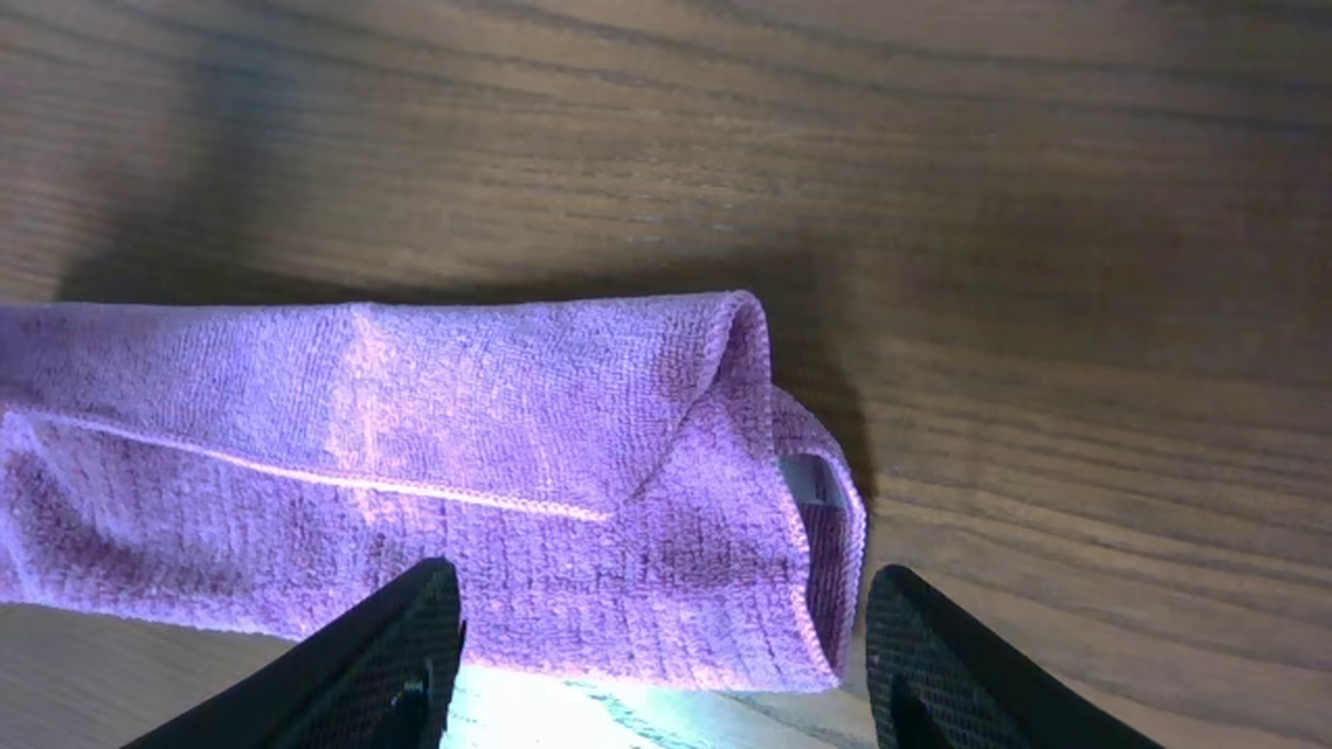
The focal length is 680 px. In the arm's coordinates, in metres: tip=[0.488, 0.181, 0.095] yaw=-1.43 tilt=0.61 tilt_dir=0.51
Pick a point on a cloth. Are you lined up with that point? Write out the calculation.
Cloth: at (261, 450)
Where the gripper would land if lowered straight down: (736, 549)
Offset right in the picture ≈ -0.148 m
Offset up in the picture ≈ 0.025 m
Picture right, in the arm's axes = (cos(yaw), sin(yaw)) = (cos(-1.43), sin(-1.43)) = (0.140, -0.990)
Picture up, in the arm's axes = (-sin(yaw), cos(yaw)) = (0.990, 0.140)
Move = offset right * picture right + offset up * picture up = -0.148 * (0.140, -0.990) + 0.025 * (0.990, 0.140) = (0.004, 0.150) m
Target = tip + move = (0.488, 0.181) + (0.004, 0.150) = (0.492, 0.331) m
Length of the move = sqrt(0.004^2 + 0.150^2) = 0.150 m
Lined up (within 0.02 m)? 0.150 >= 0.02, so no
